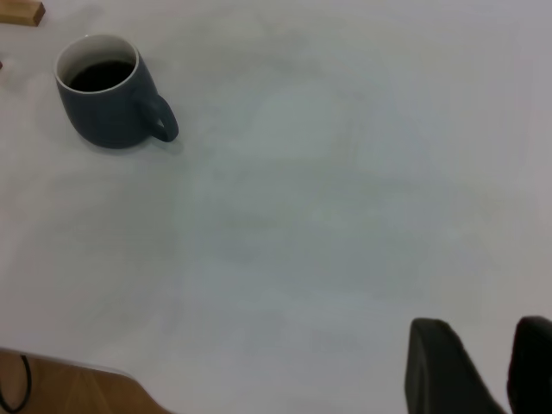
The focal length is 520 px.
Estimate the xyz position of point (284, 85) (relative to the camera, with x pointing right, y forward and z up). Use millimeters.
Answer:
(15, 628, 150)

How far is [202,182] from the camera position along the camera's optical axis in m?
0.56

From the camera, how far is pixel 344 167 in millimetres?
570

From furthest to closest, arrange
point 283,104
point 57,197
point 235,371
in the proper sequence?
1. point 283,104
2. point 57,197
3. point 235,371

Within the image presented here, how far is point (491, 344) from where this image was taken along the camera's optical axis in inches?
18.64

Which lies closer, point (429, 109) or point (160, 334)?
point (160, 334)

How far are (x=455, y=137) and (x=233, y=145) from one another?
250 millimetres

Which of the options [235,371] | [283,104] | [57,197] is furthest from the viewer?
[283,104]

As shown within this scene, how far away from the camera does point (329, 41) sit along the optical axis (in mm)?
667

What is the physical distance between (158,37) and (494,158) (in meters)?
0.43

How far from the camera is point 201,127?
594mm

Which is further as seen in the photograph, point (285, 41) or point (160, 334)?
point (285, 41)

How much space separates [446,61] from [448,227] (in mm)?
237

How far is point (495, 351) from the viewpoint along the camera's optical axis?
18.52 inches

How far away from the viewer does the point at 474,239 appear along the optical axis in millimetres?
529

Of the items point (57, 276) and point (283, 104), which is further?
point (283, 104)

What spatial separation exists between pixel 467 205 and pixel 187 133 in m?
0.31

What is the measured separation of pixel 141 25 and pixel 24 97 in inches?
6.78

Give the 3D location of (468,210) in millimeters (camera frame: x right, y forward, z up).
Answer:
(204, 546, 2)

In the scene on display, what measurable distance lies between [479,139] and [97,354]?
456 millimetres

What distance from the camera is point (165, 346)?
0.47 m

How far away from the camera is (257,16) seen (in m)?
0.69

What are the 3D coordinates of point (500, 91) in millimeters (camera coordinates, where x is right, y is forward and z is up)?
(273, 630, 142)
